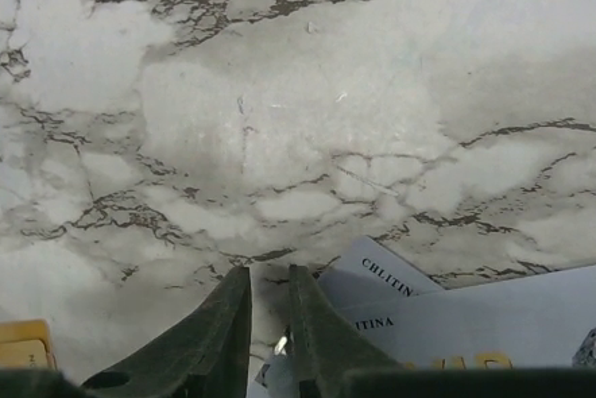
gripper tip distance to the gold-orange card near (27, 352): 10.4 cm
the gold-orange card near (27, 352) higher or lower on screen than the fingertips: lower
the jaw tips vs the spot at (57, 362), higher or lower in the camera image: higher
